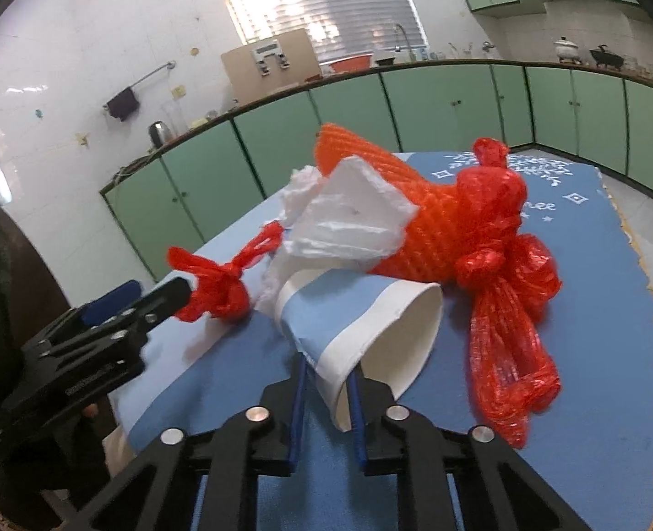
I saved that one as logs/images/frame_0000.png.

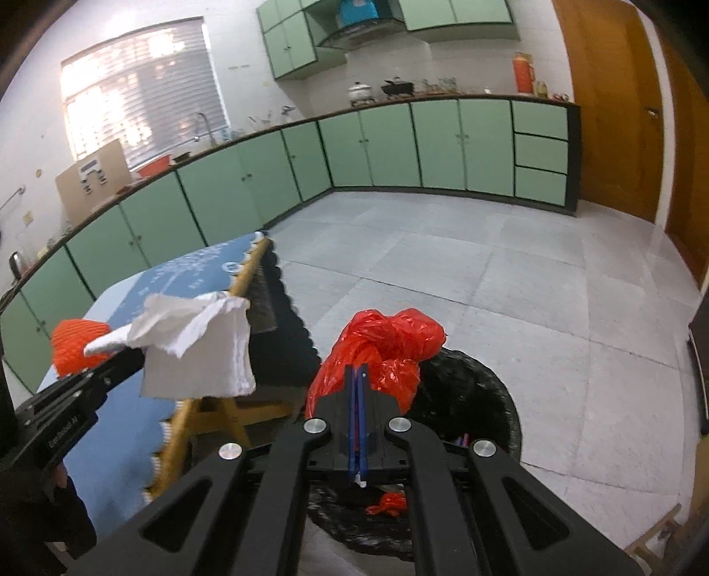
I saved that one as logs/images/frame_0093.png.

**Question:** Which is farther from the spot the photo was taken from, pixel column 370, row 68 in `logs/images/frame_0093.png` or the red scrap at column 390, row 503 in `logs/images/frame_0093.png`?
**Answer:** Pixel column 370, row 68 in `logs/images/frame_0093.png`.

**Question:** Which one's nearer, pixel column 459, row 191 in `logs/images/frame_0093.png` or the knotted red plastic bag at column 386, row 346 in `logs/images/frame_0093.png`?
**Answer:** The knotted red plastic bag at column 386, row 346 in `logs/images/frame_0093.png`.

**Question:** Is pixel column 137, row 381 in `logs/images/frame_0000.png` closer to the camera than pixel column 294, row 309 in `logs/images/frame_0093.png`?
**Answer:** Yes.

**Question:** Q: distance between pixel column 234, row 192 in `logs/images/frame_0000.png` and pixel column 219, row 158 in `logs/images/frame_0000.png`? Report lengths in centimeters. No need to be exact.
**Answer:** 22cm.

